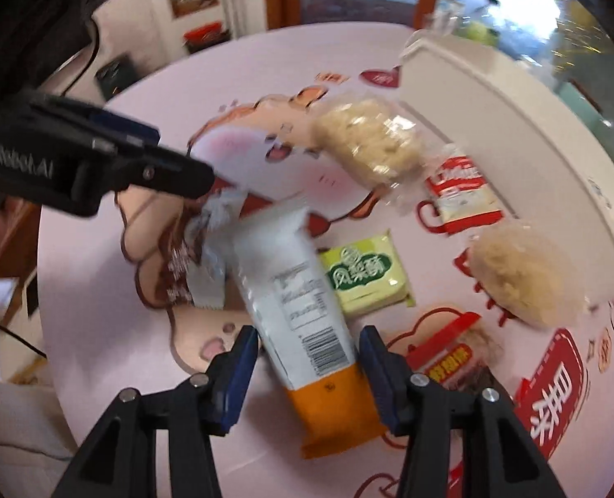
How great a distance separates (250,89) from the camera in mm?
245

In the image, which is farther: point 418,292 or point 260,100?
point 260,100

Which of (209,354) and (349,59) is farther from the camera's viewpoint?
(349,59)

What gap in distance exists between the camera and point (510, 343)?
126 mm

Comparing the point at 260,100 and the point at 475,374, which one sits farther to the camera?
the point at 260,100

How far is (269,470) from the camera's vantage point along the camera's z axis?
9.9 centimetres

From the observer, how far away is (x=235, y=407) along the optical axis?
0.071 metres

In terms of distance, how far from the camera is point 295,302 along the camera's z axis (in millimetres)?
105

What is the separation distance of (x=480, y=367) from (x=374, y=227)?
112 mm

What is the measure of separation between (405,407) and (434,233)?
0.425 feet

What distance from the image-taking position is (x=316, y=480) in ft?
0.314

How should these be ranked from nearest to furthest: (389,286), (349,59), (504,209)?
(389,286) < (504,209) < (349,59)

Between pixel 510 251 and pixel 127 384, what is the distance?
0.253 meters

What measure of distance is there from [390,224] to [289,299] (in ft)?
0.313

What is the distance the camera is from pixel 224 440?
0.106 meters

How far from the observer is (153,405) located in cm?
6.1

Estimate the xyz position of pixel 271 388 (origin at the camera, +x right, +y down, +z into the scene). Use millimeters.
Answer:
(-19, 75, 121)

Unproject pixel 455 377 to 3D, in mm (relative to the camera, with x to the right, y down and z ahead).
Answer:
(82, 69, 108)

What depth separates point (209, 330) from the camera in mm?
134

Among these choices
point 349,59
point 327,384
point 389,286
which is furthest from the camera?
point 349,59

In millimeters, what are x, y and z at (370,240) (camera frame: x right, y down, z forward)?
(36, -5, 141)

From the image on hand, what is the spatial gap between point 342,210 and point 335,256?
0.044 metres

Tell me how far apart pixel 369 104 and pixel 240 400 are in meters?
0.206
